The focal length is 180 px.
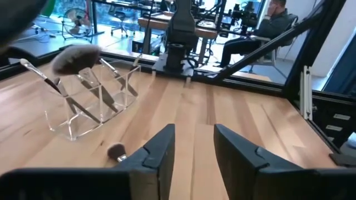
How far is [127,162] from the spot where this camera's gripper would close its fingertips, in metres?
0.055

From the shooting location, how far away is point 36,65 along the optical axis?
501 millimetres

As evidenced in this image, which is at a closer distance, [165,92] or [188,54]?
[165,92]

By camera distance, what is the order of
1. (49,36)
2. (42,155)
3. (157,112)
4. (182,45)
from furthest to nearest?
(49,36), (182,45), (157,112), (42,155)

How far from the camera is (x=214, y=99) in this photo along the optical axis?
0.490 metres

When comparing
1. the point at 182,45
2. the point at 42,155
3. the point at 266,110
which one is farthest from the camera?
the point at 182,45

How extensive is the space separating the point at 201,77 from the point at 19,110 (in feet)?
1.472

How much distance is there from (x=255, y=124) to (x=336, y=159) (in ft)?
0.508

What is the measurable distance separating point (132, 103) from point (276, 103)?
0.409 metres

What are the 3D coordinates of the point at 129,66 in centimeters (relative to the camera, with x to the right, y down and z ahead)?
(-16.1, -11.3, 58.0)

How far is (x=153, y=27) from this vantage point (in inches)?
71.01

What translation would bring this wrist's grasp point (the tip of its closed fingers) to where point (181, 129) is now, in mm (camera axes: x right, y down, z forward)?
(-5, 35, 245)

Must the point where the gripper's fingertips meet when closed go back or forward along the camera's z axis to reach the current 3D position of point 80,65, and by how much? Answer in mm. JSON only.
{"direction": "forward", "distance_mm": 164}

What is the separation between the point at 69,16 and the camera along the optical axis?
3821 mm

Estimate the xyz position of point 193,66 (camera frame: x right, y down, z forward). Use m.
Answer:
(0.047, -0.118, 0.600)

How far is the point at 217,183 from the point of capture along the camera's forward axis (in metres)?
0.258

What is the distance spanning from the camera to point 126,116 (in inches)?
14.35

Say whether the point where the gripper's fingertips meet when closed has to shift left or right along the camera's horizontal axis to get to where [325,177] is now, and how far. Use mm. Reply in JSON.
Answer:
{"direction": "right", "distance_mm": 19}

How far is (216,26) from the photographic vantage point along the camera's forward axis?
189.0 cm

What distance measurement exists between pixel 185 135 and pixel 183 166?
0.246 feet

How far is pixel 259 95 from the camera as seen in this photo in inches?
21.75

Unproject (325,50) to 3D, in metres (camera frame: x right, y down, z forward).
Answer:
(2.542, -0.887, 3.091)

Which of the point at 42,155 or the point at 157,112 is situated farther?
the point at 157,112

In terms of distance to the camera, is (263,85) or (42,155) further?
(263,85)

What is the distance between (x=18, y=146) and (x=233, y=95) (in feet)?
1.603

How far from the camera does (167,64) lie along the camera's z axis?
0.575 metres

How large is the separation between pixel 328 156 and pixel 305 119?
14.0 cm
